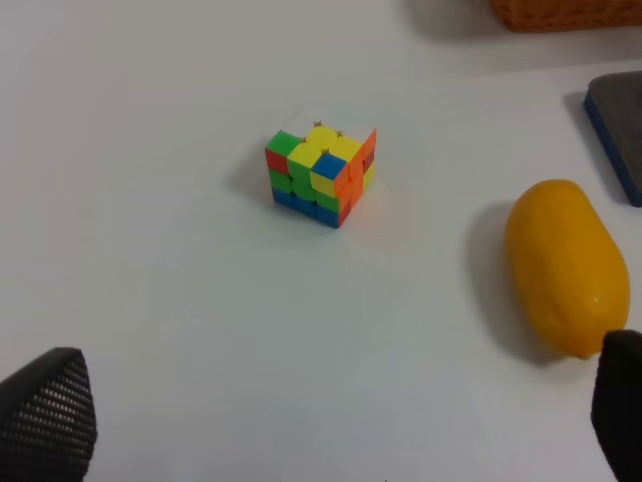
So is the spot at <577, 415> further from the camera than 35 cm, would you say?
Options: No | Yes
No
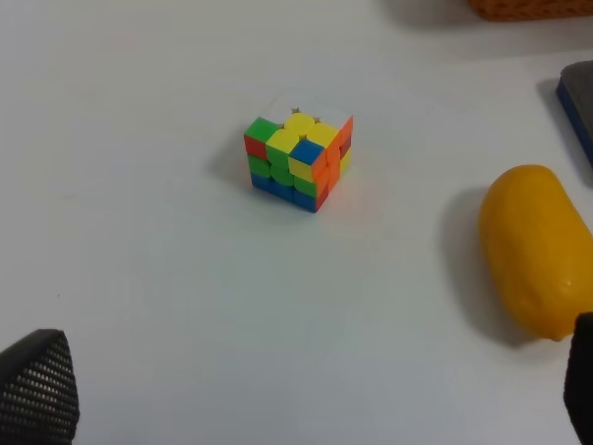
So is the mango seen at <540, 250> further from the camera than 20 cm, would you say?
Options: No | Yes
Yes
